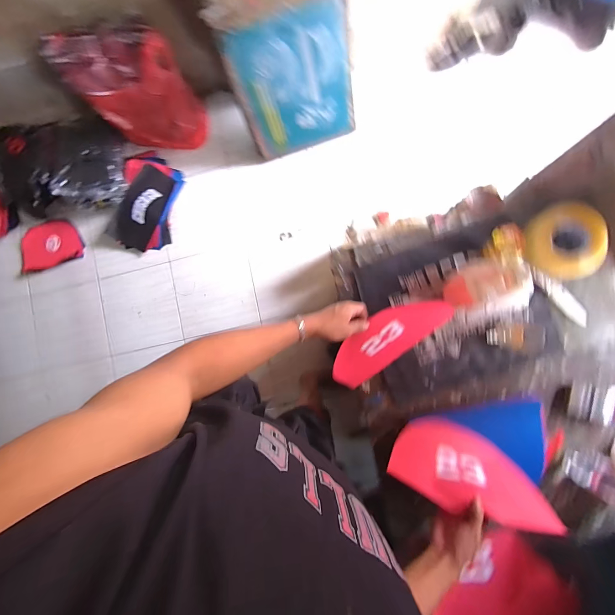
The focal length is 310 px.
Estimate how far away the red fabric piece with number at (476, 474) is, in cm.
64.0
